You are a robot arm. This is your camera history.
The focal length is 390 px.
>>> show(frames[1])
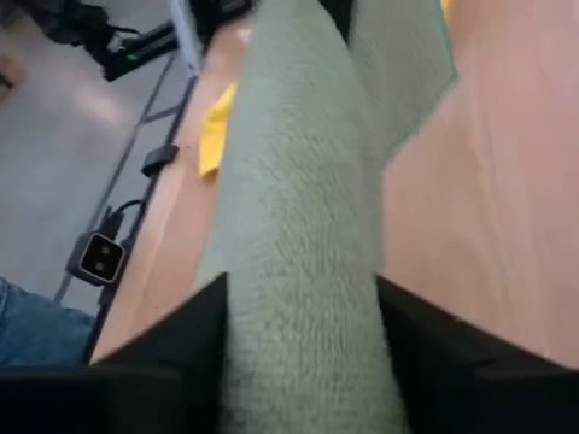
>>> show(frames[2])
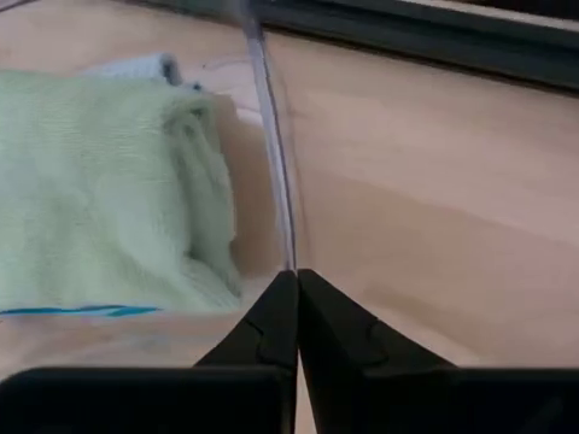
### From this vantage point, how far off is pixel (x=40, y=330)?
226 millimeters

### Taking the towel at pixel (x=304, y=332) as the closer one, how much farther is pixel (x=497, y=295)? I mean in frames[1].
156 millimeters

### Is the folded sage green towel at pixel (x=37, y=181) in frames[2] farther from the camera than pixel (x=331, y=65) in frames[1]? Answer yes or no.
yes

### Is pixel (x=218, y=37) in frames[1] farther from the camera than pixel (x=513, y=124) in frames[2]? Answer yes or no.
yes

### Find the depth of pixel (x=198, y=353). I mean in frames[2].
212 millimeters

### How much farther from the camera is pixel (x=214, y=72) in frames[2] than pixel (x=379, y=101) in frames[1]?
57 millimeters

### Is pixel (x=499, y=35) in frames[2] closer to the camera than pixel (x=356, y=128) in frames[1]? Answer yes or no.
no

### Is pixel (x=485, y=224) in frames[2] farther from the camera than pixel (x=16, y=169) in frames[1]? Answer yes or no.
no

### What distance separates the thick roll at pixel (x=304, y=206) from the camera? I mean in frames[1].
91 millimeters

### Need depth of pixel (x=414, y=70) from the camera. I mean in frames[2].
182 millimeters

